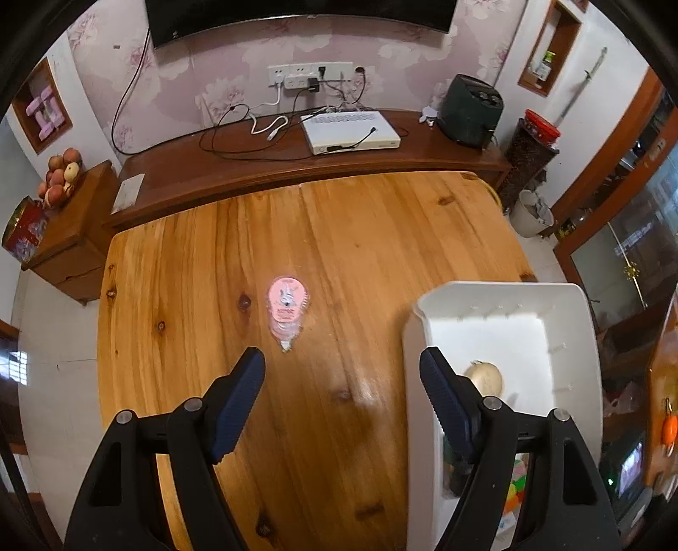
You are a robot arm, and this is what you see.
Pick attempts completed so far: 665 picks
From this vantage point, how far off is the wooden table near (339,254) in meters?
0.314

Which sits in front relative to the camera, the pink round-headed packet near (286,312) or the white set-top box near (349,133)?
pink round-headed packet

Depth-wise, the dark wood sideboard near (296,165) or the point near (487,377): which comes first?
point near (487,377)

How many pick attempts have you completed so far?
665 picks

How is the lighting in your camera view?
Bright enough to see clearly

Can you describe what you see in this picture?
I see a wooden table with a small pink item and a white bin on it, my two black gripper fingers in front, and a low brown cabinet with a white box and cables against a floral wall.

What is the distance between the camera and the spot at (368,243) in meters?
0.324

